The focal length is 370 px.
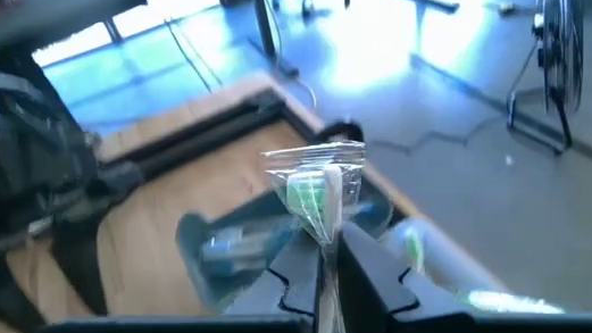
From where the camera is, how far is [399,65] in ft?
7.71

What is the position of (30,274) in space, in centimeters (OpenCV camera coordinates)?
(-34.7, 14.1, 47.2)

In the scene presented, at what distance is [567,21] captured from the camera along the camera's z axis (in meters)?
1.44

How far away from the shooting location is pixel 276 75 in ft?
8.22

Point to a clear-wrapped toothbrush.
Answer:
(317,199)

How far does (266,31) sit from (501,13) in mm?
1673

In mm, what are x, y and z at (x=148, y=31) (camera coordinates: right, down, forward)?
(-1391, -1273, 3463)

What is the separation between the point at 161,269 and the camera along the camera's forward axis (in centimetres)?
44.6

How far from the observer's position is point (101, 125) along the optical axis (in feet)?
7.86

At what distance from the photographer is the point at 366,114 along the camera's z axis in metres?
2.04

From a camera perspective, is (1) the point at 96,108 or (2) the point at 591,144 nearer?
(2) the point at 591,144

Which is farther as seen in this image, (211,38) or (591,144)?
(211,38)

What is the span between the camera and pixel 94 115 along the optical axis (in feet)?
8.18

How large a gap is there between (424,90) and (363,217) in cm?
190.9

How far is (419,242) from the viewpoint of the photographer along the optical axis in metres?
0.34

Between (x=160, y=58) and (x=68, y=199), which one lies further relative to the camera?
(x=160, y=58)

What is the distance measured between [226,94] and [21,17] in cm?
55.3

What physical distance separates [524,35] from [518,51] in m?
0.21
